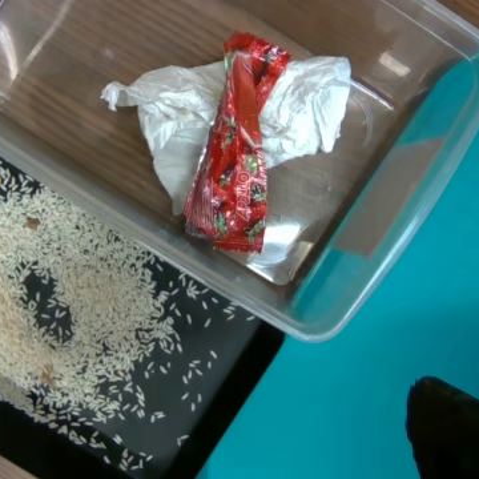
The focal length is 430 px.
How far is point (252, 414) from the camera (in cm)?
32.4
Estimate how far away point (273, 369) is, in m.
0.323
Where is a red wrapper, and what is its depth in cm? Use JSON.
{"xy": [226, 198], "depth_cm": 26.8}
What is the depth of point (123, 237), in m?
0.318
